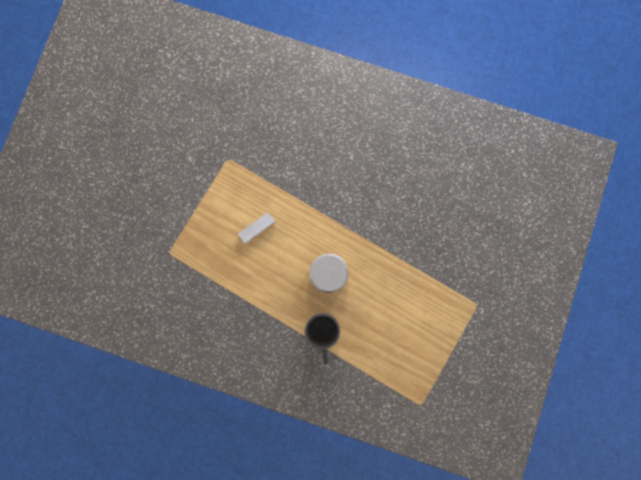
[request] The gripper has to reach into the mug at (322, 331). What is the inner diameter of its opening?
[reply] About 6.4 cm
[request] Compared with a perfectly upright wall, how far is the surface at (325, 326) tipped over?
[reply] About 90 deg
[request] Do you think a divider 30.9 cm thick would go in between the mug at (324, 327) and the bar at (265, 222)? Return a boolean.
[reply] False
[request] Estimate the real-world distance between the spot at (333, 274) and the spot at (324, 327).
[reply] About 12.1 cm
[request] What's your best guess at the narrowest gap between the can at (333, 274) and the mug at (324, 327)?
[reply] About 4.3 cm
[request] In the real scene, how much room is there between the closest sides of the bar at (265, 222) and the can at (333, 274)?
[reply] About 12.3 cm
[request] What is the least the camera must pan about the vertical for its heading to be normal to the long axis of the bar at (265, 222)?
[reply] About 36 deg
